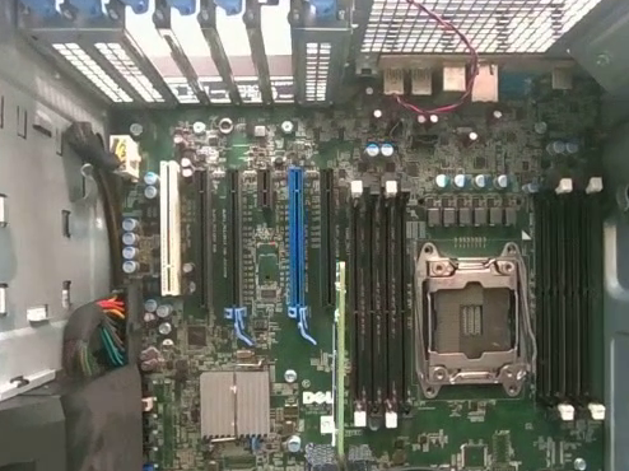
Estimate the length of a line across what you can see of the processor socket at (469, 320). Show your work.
Actual size ≈ 8.2 cm
Edges: (468, 258), (472, 383)
Size in the image = √((472 - 468)² + (383 - 258)²) = 125 px
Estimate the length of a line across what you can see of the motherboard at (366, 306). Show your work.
Actual size ≈ 30.0 cm
Edges: (146, 313), (596, 299)
Size in the image = √((596 - 146)² + (313 - 299)²) = 450 px
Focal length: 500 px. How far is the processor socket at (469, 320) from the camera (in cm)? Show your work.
Distance = focal length · actual size / size in the image = 500 · 8.2 / 125 = 32.8 cm
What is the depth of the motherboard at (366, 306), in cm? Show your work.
Distance = focal length · actual size / size in the image = 500 · 30.0 / 450 = 33.3 cm
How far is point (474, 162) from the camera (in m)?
0.335
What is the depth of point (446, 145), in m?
0.335
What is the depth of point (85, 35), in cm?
22.8
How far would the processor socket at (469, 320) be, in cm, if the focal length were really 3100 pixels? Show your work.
Distance = focal length · actual size / size in the image = 3100 · 8.2 / 125 = 203.4 cm
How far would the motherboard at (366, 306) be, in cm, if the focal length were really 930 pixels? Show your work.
Distance = focal length · actual size / size in the image = 930 · 30.0 / 450 = 62.0 cm
